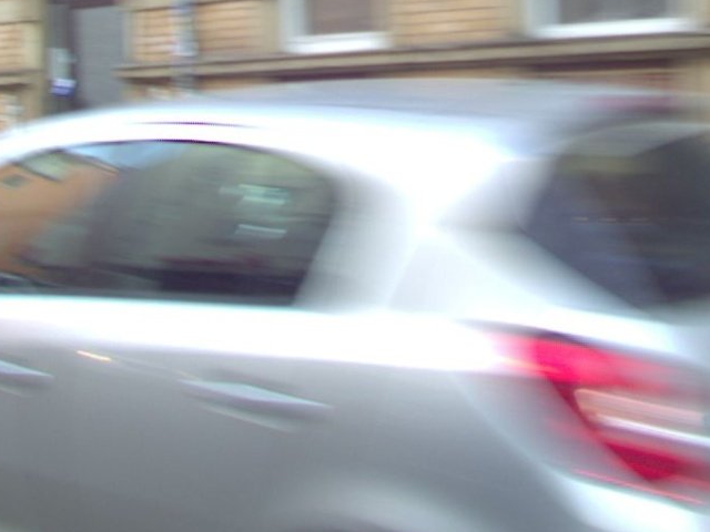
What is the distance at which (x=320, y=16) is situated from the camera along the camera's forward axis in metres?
8.44

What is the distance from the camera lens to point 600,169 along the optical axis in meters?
2.18

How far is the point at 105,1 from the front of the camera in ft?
32.0

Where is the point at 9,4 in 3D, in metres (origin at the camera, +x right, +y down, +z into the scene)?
(-3.30, -2.40, 10.26)

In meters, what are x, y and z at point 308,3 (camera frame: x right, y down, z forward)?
(-0.36, -2.00, 8.52)

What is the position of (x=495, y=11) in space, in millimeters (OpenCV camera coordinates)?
(936, -1646, 7241)

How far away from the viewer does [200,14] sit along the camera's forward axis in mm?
8814

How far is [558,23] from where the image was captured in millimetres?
7229

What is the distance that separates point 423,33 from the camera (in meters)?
7.61

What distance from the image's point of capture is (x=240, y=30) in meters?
8.58

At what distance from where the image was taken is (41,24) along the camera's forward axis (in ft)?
33.4

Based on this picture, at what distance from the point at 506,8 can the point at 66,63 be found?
4.71m

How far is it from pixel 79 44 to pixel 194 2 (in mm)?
1852

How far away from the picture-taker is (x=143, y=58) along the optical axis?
9228 mm
